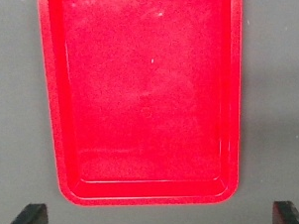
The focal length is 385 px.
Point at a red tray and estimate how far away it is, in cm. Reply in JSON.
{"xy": [141, 88], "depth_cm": 55.6}
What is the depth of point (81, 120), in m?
0.57
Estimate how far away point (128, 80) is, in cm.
55.3
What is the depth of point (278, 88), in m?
0.56
